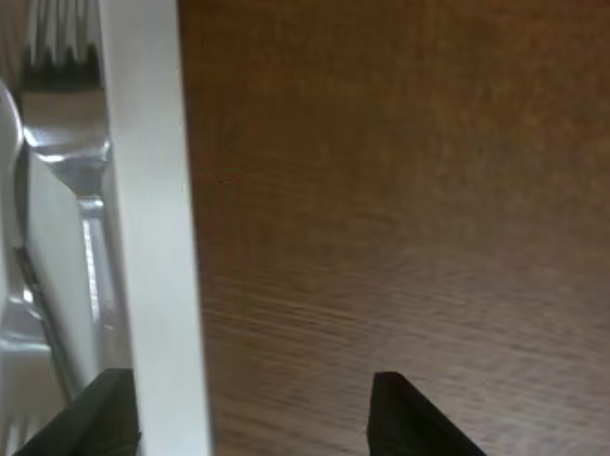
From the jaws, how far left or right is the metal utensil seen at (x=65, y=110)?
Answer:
5.5 cm to the left
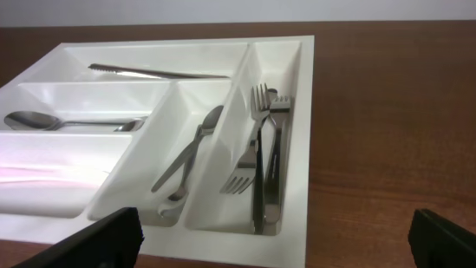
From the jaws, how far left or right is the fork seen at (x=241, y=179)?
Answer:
3.2 cm to the left
